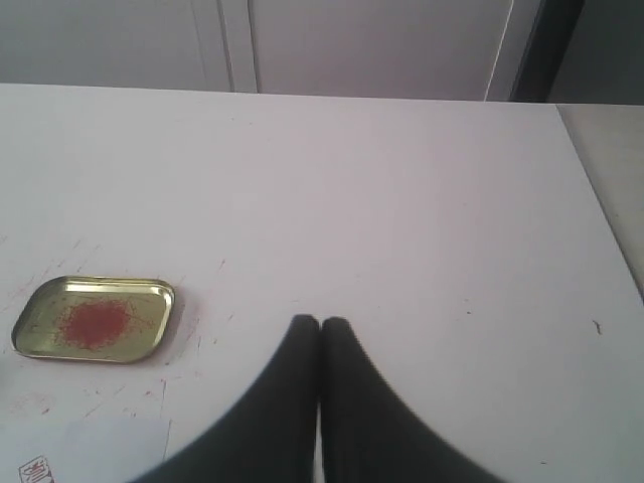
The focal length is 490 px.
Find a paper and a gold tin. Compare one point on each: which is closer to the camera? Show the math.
Paper: at (111, 450), depth ≈ 38.6 cm
Gold tin: at (104, 319), depth ≈ 46.3 cm
Compare the depths: 38.6 < 46.3
Closer: paper
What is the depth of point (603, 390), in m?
0.405
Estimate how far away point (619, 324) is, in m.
0.446
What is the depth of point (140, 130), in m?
0.663
